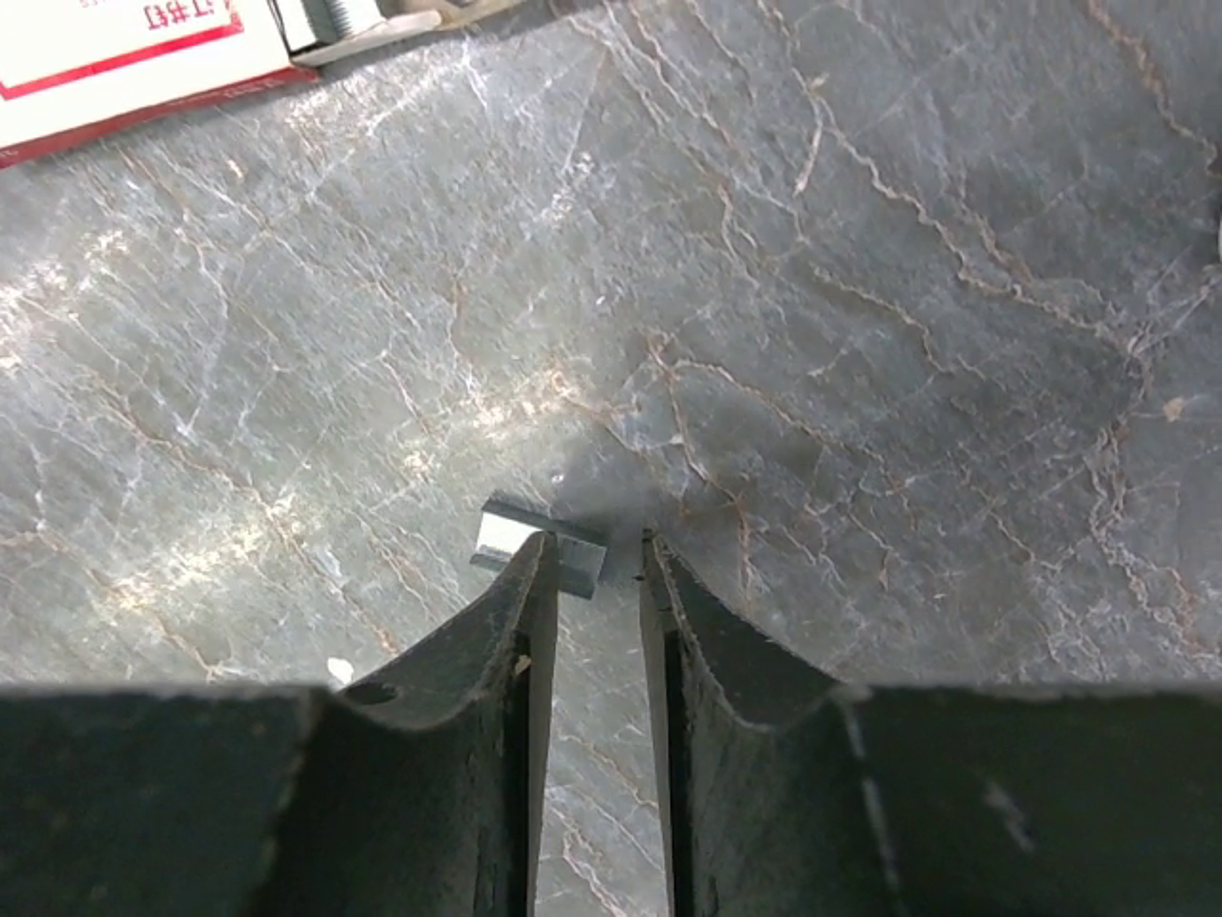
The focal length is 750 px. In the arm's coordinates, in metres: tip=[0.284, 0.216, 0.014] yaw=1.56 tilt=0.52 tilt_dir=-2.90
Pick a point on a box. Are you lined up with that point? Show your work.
Box: pixel (90, 67)
Going straight down, the gripper lands at: (599, 539)
Gap right in the image ≈ -0.078 m
Gap up in the image ≈ 0.087 m
Image right, in the arm's axes = (cos(yaw), sin(yaw)) = (cos(1.56), sin(1.56)) = (0.011, 1.000)
Image up, in the arm's axes = (-sin(yaw), cos(yaw)) = (-1.000, 0.011)
Move = gap right · image right + gap up · image up = -0.078 · (0.011, 1.000) + 0.087 · (-1.000, 0.011) = (-0.088, -0.077) m
New position = tip + move = (0.284, 0.216) + (-0.088, -0.077) = (0.196, 0.139) m
Length of the move = √((-0.088)² + (-0.077)²) = 0.117 m
Lined up (within 0.02 m)? 0.117 ≥ 0.02, so no
